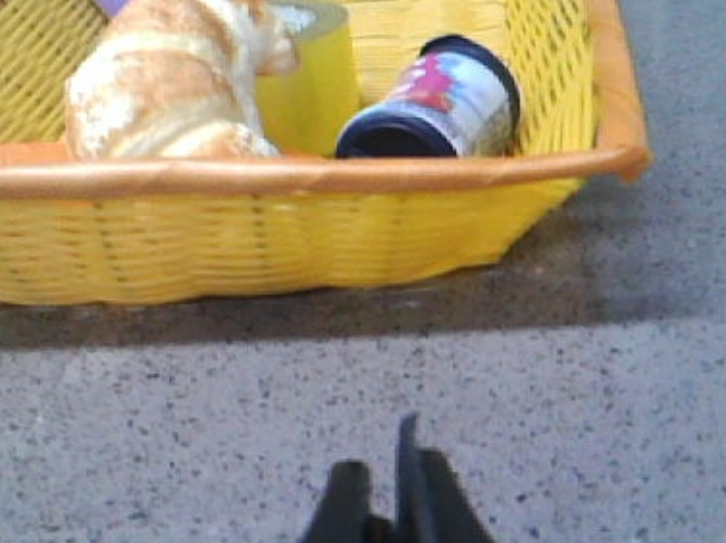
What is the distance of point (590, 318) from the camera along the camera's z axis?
0.955ft

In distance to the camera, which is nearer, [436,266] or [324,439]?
[324,439]

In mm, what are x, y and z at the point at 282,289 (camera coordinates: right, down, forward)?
(-27, 6, 312)

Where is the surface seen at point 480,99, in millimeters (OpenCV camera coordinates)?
(42, -61, 336)

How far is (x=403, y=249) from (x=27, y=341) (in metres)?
0.127

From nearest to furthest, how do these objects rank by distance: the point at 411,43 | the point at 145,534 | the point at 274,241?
the point at 145,534, the point at 274,241, the point at 411,43

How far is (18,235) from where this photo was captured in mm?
285

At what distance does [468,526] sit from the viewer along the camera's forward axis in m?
0.093

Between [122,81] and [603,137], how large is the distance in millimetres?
141

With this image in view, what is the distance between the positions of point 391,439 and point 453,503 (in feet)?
0.506

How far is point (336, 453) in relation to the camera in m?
0.248

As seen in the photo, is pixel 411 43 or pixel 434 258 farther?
pixel 411 43

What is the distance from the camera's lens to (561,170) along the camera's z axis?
0.252m

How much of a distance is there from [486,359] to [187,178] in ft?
0.328

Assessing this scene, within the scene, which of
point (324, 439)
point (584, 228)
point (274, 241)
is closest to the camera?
point (324, 439)

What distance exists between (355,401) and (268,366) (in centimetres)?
3.3

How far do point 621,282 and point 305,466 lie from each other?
12.6 centimetres

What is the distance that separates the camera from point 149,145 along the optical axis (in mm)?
284

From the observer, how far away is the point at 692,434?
24.1 cm

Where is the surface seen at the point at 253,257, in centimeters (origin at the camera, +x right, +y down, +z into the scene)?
(-3.4, -0.4, 29.2)

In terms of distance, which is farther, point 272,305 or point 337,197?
point 272,305

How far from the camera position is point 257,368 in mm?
285

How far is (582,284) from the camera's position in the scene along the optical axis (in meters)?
0.308
